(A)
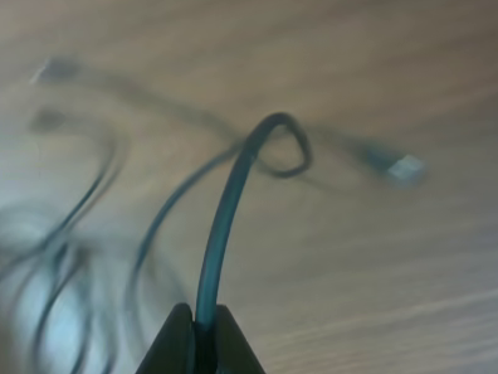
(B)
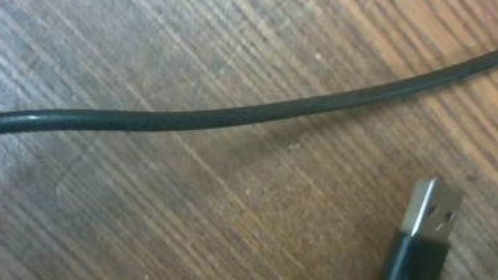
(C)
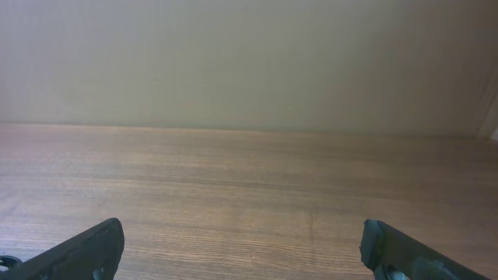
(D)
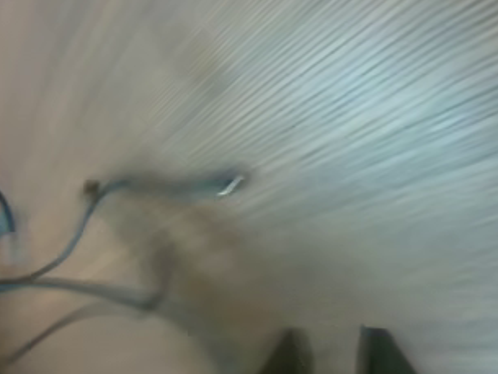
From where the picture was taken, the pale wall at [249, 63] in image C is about 0.569m away.
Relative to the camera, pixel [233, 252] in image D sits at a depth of 0.286m.
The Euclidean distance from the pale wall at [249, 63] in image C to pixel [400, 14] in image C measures 0.319m.
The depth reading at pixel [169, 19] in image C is 0.541m.
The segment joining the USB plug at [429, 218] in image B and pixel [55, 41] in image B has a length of 0.093m.
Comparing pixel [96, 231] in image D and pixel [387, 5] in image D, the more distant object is pixel [96, 231] in image D.
